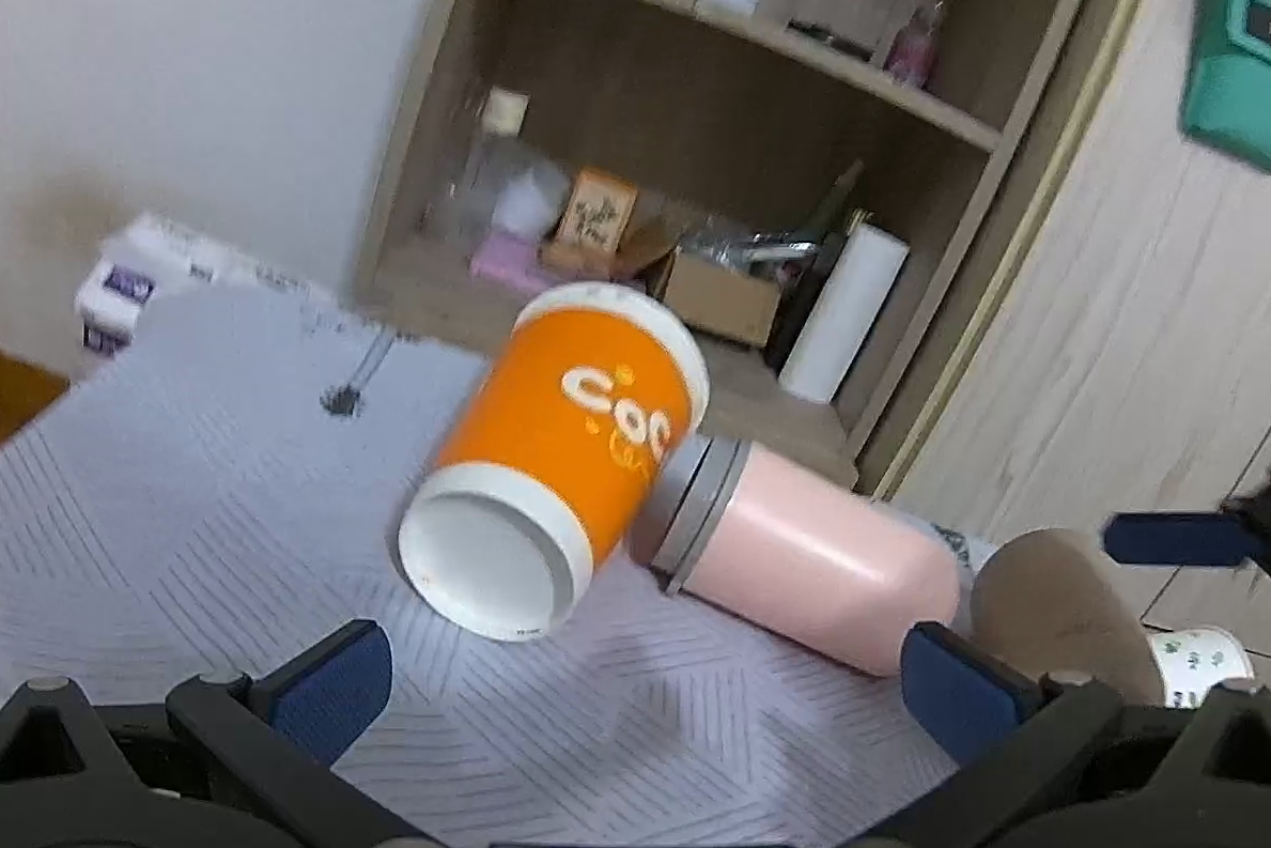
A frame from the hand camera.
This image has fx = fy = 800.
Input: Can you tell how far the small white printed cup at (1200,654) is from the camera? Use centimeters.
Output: 31.3
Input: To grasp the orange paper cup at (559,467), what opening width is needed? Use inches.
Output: 2.7
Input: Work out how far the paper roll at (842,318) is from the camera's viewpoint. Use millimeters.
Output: 753
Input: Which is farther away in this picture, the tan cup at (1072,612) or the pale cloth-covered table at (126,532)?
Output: tan cup
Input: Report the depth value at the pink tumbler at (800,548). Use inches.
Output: 11.3
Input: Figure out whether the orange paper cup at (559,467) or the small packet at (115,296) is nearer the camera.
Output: orange paper cup
